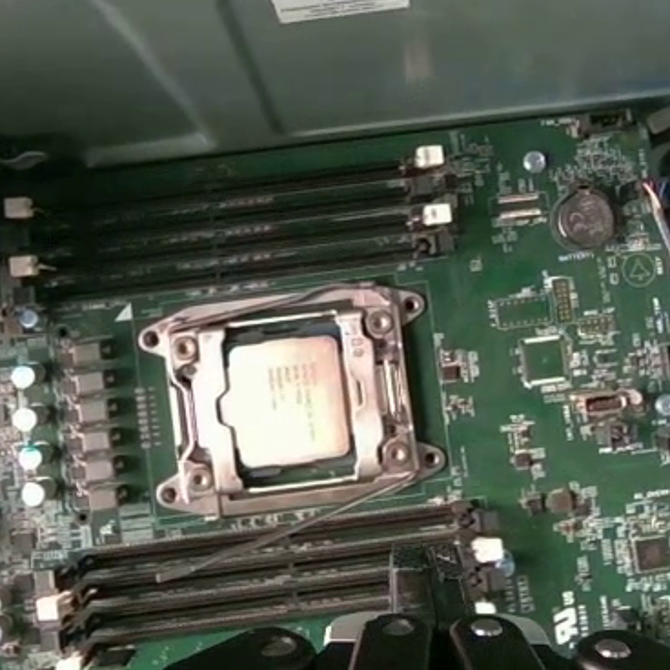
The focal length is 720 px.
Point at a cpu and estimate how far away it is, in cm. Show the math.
Pixel: (290, 406)
Opposite edges: (274, 338), (290, 465)
Size in the image = √((290 - 274)² + (465 - 338)²) = 128 px
Actual size ≈ 4.4 cm
Distance from the camera = focal length · actual size / size in the image = 720 · 4.4 / 128 = 24.8 cm
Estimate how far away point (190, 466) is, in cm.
25.2
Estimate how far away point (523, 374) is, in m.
0.262
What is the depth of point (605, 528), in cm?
25.9
